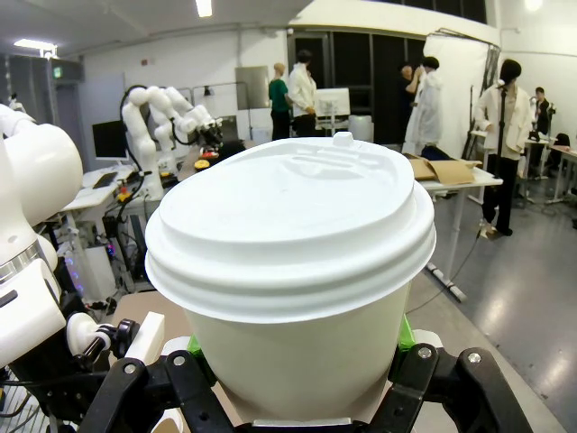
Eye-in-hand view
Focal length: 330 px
Of the point at (72, 116) and the point at (123, 233), the shallower in depth is the point at (123, 233).
Of the point at (529, 285) and the point at (322, 52), the lower depth value goes to the point at (529, 285).
Seen from the camera, of the point at (143, 66) and the point at (369, 123) the further one is the point at (143, 66).
A straight line from the point at (99, 297) to the point at (72, 116) would be 4.23 m long.
The range from the camera to the point at (99, 297) is 2.12 m.
In the real scene, the point at (529, 285) and the point at (123, 233) are separated by 3.11 m, point to point.
The 3D distance between the point at (143, 66) and the point at (369, 123) comes to 4.21 m.
